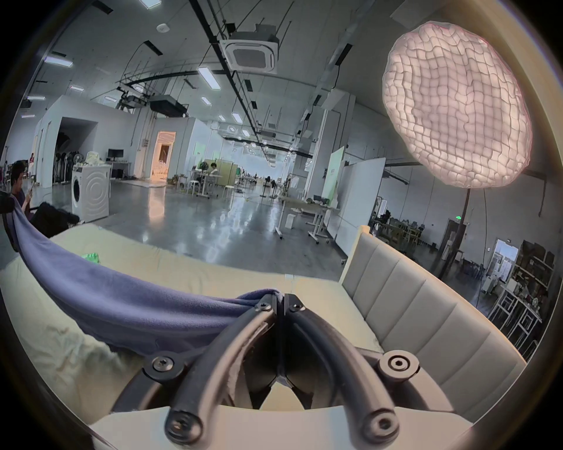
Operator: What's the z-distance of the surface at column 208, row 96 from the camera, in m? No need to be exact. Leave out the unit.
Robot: 5.1
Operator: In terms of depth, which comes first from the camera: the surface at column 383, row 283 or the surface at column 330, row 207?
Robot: surface at column 383, row 283
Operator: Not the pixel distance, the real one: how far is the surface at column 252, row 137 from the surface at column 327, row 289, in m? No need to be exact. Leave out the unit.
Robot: 7.5
